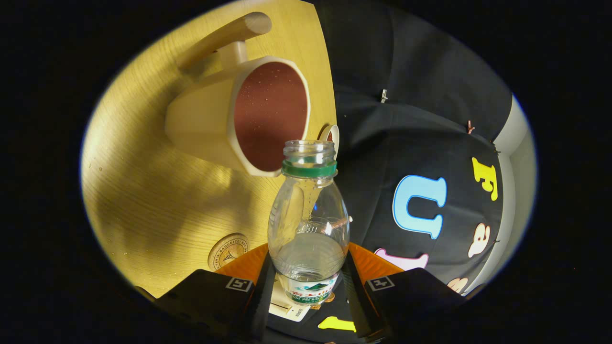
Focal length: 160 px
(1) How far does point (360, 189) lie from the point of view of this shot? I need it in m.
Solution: 0.659m
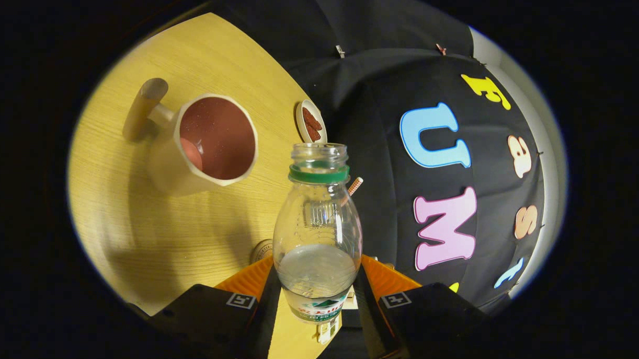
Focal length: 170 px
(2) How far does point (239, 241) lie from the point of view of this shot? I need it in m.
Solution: 0.236m
